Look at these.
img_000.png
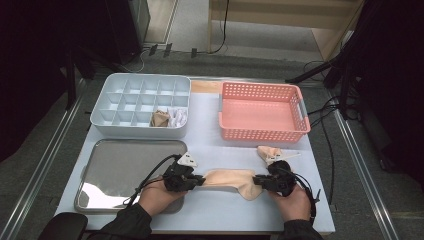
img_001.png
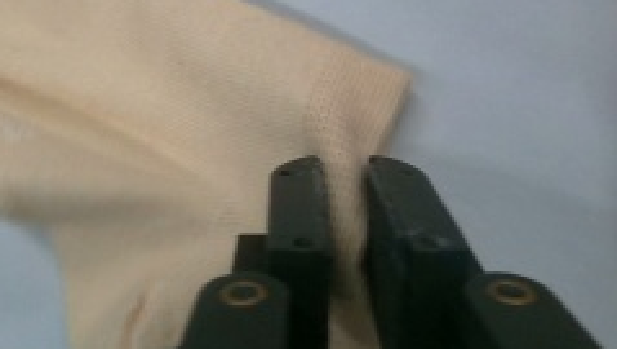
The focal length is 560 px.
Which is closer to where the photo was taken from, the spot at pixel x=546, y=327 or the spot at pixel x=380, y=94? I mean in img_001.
Comparing the spot at pixel x=546, y=327 with the spot at pixel x=380, y=94, the nearer to the camera is the spot at pixel x=546, y=327.
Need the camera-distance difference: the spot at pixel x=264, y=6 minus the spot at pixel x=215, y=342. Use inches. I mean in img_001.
The additional distance from the camera to the spot at pixel x=264, y=6, beyond the spot at pixel x=215, y=342, is 2.7 inches.
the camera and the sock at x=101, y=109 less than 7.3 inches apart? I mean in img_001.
yes
